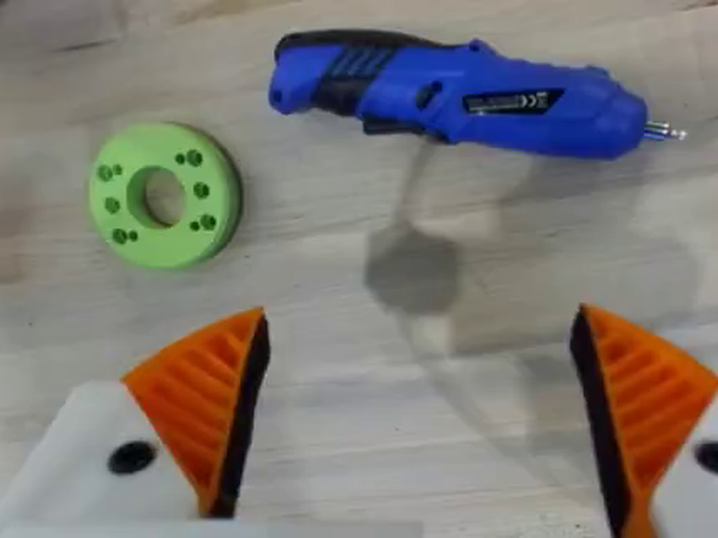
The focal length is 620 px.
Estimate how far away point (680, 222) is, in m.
0.360
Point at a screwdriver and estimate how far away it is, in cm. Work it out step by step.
Location: (451, 98)
Edge pixels: (274, 69), (646, 114)
Apparent size = sqrt((646 - 274)^2 + (114 - 69)^2) = 375 px
Real size ≈ 19.8 cm
Distance = focal length * real size / apparent size = 620 * 19.8 / 375 = 32.7 cm
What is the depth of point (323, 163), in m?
0.375
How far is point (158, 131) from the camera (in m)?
0.361
